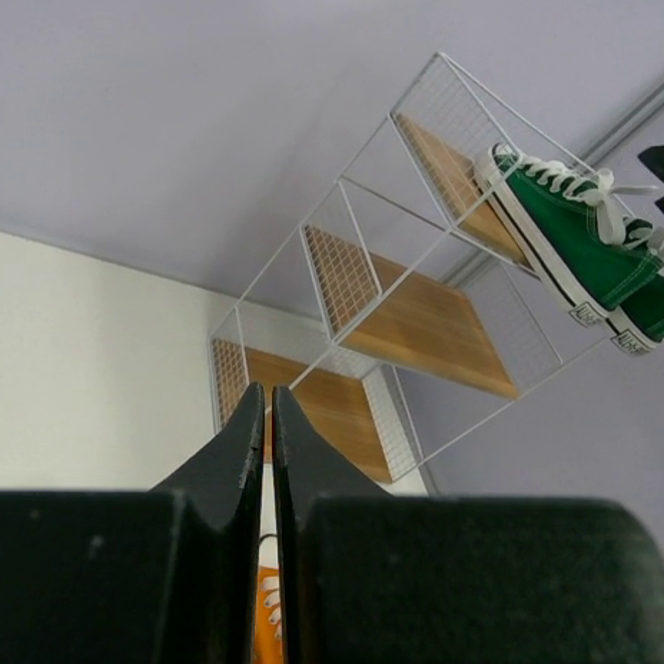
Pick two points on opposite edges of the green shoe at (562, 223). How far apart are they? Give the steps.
Physical size: about 9.4 cm
Opposite edges: (523, 250), (617, 187)
Size in the image = sqrt((617 - 523)^2 + (250 - 187)^2) = 113 px
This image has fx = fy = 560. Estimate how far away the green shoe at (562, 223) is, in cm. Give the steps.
Depth = focal length * physical size / size in the image = 560 * 9.4 / 113 = 46.6 cm
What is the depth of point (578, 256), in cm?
47.2
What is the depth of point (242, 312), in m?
0.915
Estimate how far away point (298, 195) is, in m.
0.818
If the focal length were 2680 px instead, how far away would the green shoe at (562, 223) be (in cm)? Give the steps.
Depth = focal length * physical size / size in the image = 2680 * 9.4 / 113 = 222.9 cm
